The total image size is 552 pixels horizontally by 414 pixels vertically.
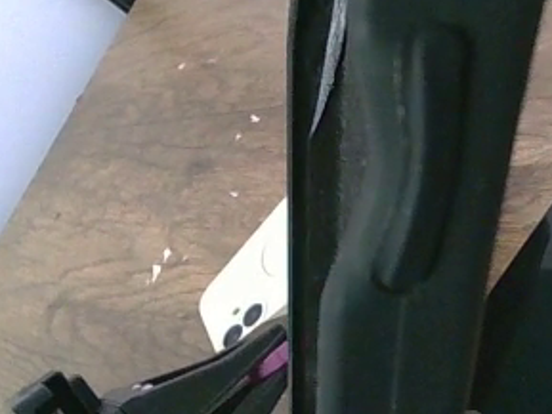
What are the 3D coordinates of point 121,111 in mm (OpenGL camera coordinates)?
(-156, 99, -805)

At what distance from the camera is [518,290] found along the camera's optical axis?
0.33 m

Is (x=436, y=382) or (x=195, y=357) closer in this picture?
(x=436, y=382)

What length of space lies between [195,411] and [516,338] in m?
0.14

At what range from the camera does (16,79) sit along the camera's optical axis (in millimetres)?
939

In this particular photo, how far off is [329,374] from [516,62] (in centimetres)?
2.8

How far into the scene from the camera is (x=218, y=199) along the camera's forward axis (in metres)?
0.58

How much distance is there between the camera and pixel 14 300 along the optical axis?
75.5cm

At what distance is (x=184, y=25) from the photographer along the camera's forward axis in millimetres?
806

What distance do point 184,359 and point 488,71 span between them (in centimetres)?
48.4

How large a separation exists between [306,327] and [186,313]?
1.369ft

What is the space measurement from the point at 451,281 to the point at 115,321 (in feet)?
1.87

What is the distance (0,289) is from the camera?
792mm

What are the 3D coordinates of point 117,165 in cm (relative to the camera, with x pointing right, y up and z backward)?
(-14.7, 4.1, -74.4)

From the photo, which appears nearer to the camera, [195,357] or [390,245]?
[390,245]

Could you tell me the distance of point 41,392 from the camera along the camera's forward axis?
0.882 ft

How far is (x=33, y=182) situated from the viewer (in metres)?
0.88

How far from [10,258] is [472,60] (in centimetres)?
82.5

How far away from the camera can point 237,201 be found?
557 mm

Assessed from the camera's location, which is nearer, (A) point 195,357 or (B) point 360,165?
(B) point 360,165

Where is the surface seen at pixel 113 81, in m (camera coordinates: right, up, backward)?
(-0.177, 0.141, -0.870)
